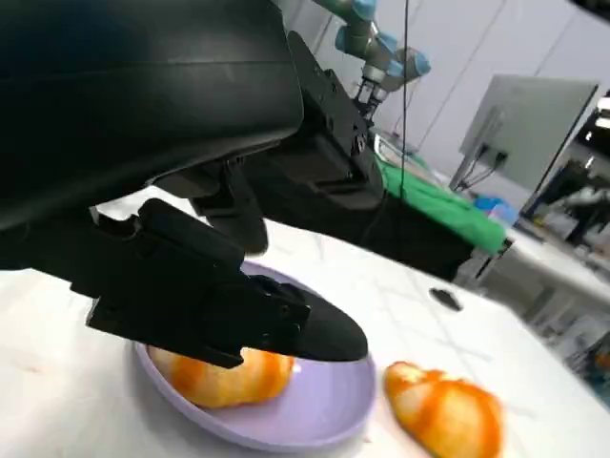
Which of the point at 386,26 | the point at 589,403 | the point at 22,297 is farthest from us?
the point at 386,26

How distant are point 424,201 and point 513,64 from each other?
1.656m

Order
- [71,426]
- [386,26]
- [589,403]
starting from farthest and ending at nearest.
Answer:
1. [386,26]
2. [589,403]
3. [71,426]

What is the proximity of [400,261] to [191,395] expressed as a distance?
77.9cm

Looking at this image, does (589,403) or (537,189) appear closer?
(589,403)

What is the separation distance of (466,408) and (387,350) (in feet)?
0.363

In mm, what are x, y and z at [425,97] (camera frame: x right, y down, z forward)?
(647, -747, 2099)

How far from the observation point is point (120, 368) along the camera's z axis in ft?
0.792

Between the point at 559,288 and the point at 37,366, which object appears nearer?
the point at 37,366

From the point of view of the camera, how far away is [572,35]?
1957 mm

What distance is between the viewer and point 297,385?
0.295 meters

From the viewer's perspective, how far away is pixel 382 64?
1.179m

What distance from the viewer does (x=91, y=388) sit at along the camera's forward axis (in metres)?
0.221

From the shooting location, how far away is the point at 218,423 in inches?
8.15

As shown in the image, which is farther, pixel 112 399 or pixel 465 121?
pixel 465 121

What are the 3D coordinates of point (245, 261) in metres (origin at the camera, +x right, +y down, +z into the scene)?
(-0.065, 0.032, 0.377)

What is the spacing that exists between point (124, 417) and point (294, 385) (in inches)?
4.91

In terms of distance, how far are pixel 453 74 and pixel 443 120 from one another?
24.8cm

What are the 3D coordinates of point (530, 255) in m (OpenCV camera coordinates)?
(0.608, 0.069, 1.029)

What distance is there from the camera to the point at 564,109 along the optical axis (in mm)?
1161

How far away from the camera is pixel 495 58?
2.028m

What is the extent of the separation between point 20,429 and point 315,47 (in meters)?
2.103

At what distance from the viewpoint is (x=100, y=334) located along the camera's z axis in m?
0.258
